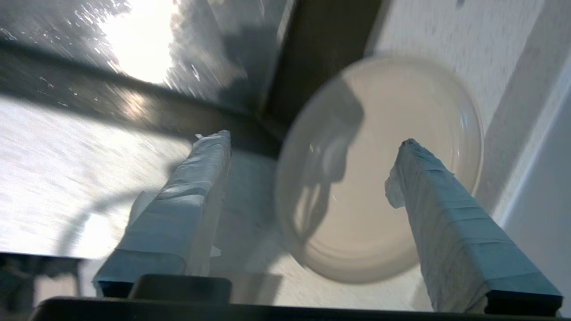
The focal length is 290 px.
Need depth of the spot at (285, 251) from the camera. 0.258 m
